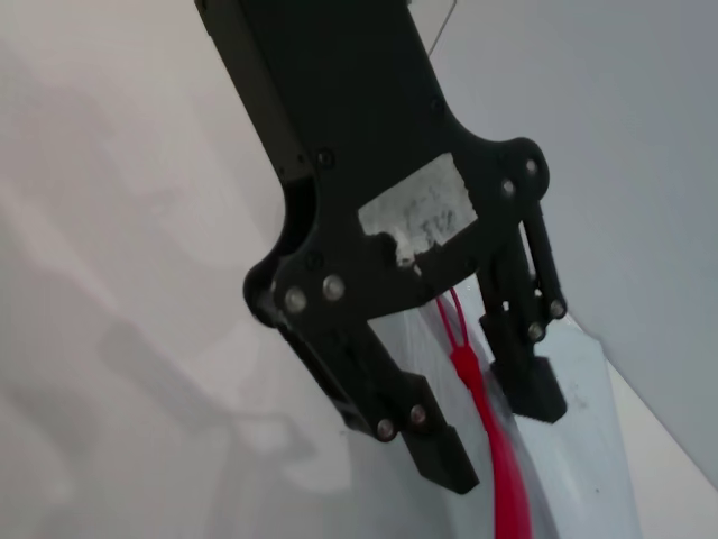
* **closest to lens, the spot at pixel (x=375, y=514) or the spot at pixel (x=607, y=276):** the spot at pixel (x=375, y=514)
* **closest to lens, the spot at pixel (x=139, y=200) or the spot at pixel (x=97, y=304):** the spot at pixel (x=97, y=304)
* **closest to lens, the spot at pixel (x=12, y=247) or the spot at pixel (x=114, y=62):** the spot at pixel (x=12, y=247)
